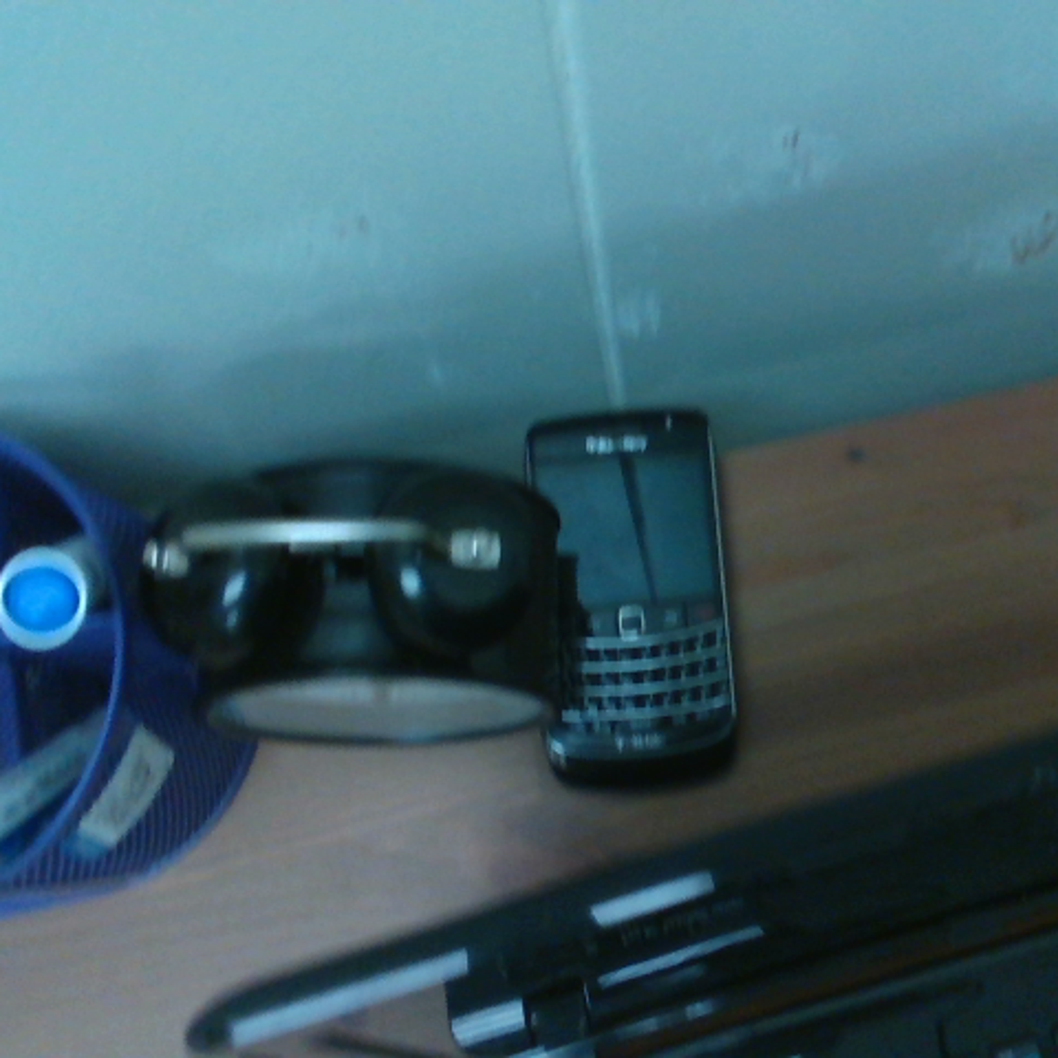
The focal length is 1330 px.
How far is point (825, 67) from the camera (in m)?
0.259
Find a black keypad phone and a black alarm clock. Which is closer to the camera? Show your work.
Black keypad phone: pixel (633, 598), depth ≈ 36.5 cm
Black alarm clock: pixel (353, 598), depth ≈ 29.2 cm
Comparison: 29.2 < 36.5
Closer: black alarm clock
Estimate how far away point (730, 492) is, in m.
0.385
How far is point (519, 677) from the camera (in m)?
0.305
